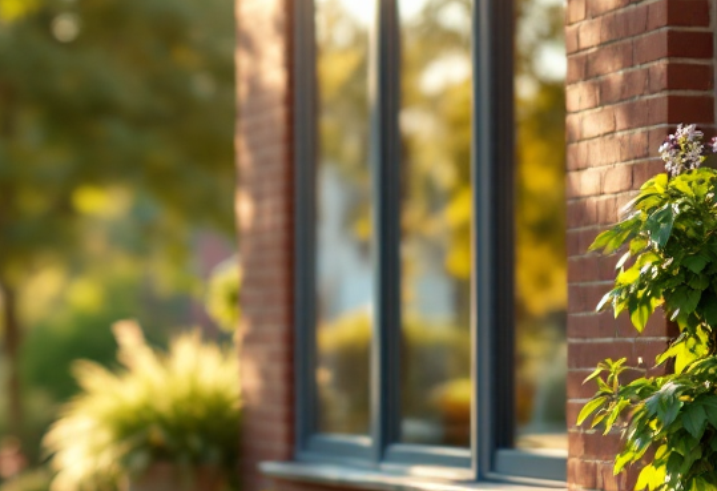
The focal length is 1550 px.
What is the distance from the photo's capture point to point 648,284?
444 centimetres

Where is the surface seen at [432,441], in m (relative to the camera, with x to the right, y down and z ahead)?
(0.35, 0.93, 7.36)

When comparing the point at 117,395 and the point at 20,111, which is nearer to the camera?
the point at 117,395

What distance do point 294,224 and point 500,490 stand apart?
101 inches

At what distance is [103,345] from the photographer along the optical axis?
1003 inches

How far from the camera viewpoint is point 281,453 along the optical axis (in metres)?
7.87

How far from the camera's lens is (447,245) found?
26.6ft

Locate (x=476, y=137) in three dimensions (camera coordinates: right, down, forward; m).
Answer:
(0.45, -0.41, 6.09)

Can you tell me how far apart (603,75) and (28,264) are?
1509 centimetres

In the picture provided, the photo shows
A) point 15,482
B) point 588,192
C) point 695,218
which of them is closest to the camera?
point 695,218

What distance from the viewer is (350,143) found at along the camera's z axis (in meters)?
7.99

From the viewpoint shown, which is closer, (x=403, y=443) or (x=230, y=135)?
(x=403, y=443)

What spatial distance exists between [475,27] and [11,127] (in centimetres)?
1350

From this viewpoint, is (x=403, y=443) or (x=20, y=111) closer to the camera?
(x=403, y=443)

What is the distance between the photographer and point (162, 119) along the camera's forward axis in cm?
1913

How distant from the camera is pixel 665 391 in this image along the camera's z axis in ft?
14.3

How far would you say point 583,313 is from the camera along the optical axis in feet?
17.3

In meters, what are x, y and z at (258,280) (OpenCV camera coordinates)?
(-0.53, 0.18, 8.16)

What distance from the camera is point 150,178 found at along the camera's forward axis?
19038mm

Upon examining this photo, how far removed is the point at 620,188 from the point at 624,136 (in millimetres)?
166

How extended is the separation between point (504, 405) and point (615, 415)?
1.61m

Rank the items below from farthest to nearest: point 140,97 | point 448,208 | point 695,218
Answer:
point 140,97 → point 448,208 → point 695,218

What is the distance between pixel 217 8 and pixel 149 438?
12515 millimetres
